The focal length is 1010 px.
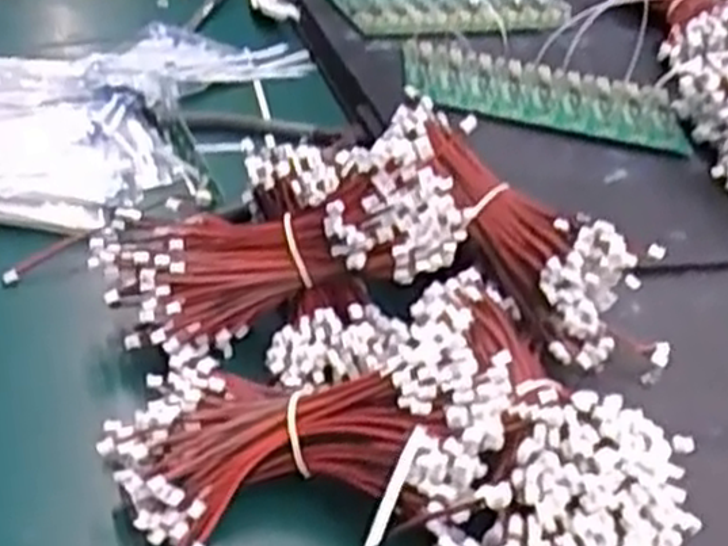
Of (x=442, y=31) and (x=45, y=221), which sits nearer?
(x=45, y=221)

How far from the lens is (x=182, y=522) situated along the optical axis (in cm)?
42.3

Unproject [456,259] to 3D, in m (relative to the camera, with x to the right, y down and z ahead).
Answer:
(0.048, -0.007, 0.531)

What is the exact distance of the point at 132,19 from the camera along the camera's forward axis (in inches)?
28.70

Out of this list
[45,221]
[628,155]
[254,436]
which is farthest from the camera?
[628,155]

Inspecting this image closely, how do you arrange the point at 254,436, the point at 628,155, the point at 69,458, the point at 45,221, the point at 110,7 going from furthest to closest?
the point at 110,7, the point at 628,155, the point at 45,221, the point at 69,458, the point at 254,436

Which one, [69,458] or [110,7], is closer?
[69,458]

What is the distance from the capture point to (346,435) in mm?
433

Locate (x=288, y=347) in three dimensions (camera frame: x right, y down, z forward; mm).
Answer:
(-36, 35, 472)

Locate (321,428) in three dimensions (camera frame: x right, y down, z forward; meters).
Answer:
(-0.018, 0.067, 0.434)

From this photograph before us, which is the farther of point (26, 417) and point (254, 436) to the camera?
point (26, 417)

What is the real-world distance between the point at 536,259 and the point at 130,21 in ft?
1.237

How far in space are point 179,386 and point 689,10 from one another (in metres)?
0.558

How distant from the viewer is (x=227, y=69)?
0.701 metres

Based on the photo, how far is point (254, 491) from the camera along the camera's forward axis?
1.436 ft

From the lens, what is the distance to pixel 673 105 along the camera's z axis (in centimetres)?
73.8

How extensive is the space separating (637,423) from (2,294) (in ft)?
1.055

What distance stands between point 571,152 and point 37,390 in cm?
36.7

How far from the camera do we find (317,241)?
0.490 m

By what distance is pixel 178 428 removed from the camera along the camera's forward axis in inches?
16.94

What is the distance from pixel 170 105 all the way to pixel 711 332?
13.92 inches

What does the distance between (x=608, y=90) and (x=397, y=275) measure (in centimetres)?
29.8

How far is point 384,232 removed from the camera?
481 mm
